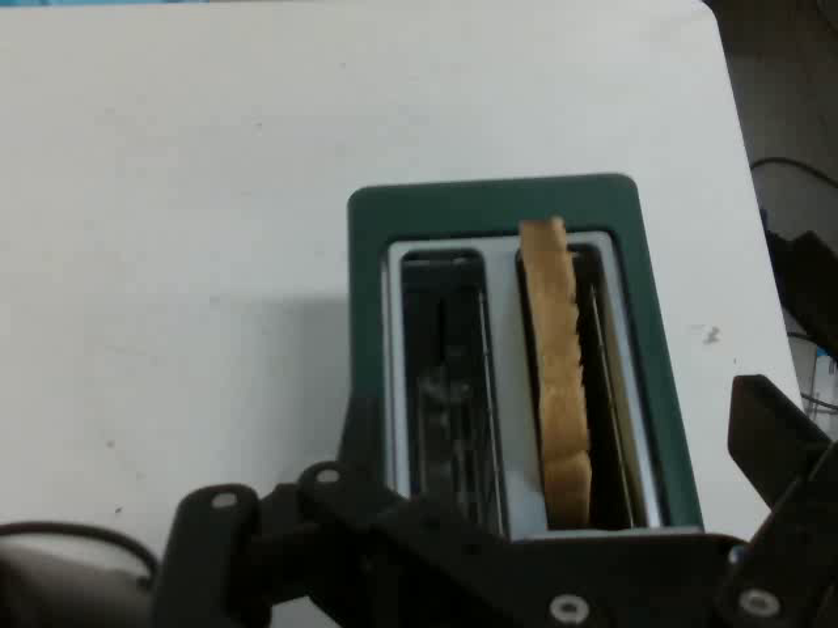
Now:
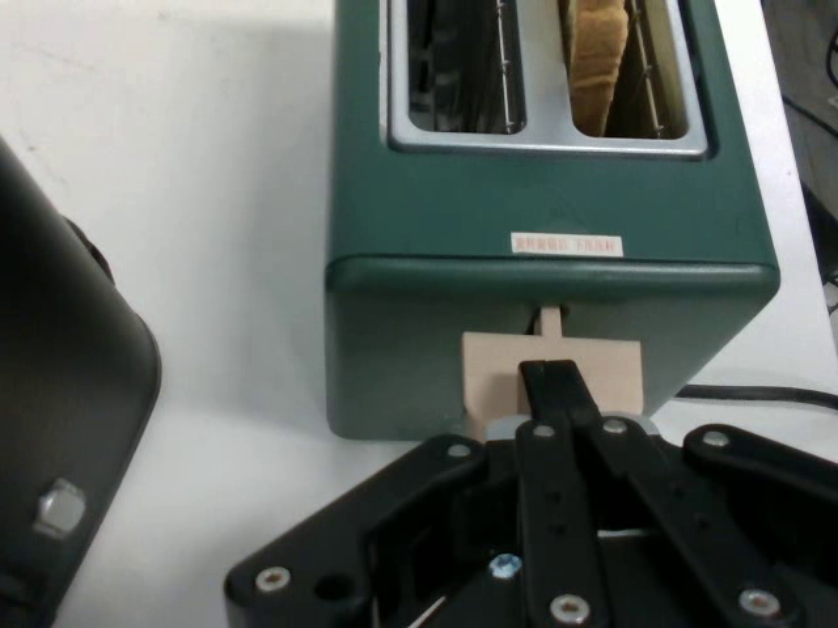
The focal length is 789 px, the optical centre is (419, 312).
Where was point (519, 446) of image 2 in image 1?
out of view
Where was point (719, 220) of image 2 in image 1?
out of view
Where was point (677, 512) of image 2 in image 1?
on the gripper
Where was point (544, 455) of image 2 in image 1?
out of view
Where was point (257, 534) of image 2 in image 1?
out of view
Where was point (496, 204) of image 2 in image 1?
out of view
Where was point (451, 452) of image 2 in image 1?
out of view
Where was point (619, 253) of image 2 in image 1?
out of view
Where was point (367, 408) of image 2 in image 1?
out of view
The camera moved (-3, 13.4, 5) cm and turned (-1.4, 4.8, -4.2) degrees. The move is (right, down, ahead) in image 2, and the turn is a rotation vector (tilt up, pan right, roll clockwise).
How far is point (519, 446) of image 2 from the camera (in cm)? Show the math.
Match in image 1: out of view, so can't triangulate
Estimated depth ≈ 14.1 cm
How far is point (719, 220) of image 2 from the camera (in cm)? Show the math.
Match in image 1: out of view, so can't triangulate
Estimated depth ≈ 22.3 cm
